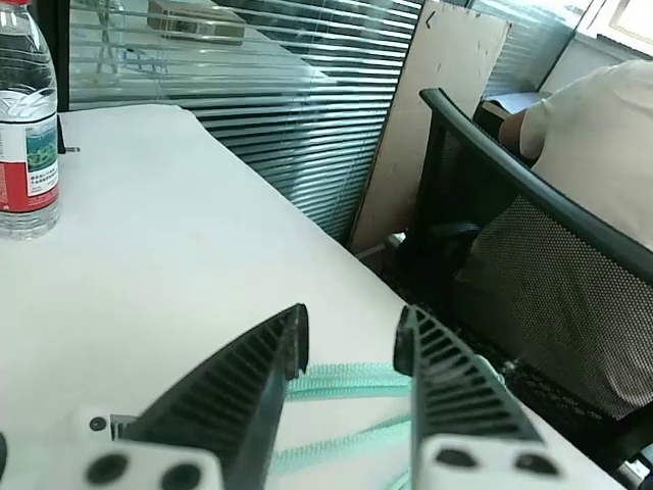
Operator: Estimate the distance from the camera to pixel (367, 120).
1. 374.6 centimetres 2. 119.0 centimetres 3. 664.6 centimetres 4. 211.2 centimetres
Robot: 2. 119.0 centimetres
Operator: Which is nearer to the camera, would you say: pixel (440, 82) or the bottle near (26, 123)?
1. pixel (440, 82) 2. the bottle near (26, 123)
Robot: 2. the bottle near (26, 123)
Operator: So how far is pixel (344, 355) from the bottle near (26, 123)?
1. 34.2 centimetres 2. 13.9 centimetres 3. 21.8 centimetres 4. 8.8 centimetres
Robot: 1. 34.2 centimetres
Operator: Along the viewing direction, how far away is pixel (344, 355)?
1. 217.3 centimetres 2. 475.1 centimetres 3. 99.4 centimetres 4. 45.5 centimetres
Robot: 4. 45.5 centimetres
Operator: Pixel (502, 102) farther than pixel (37, 368) by?
1. 160.7 centimetres 2. 73.0 centimetres 3. 49.2 centimetres 4. 108.3 centimetres
Robot: 4. 108.3 centimetres
